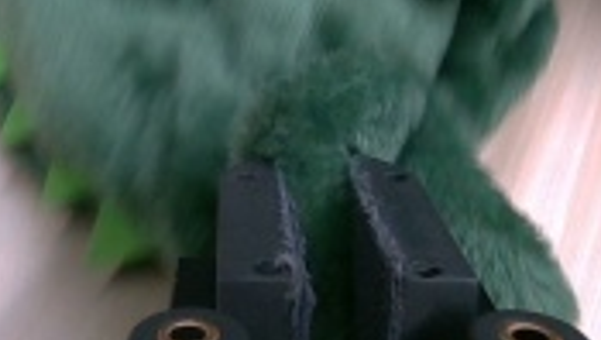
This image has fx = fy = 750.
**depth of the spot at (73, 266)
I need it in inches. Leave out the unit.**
7.1

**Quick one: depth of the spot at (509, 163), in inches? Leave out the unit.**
9.4

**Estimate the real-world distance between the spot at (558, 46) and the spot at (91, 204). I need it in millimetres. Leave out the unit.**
179

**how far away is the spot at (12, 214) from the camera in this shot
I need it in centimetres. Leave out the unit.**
18.3

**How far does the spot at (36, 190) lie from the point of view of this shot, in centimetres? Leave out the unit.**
18.9

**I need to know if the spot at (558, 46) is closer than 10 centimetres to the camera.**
No.

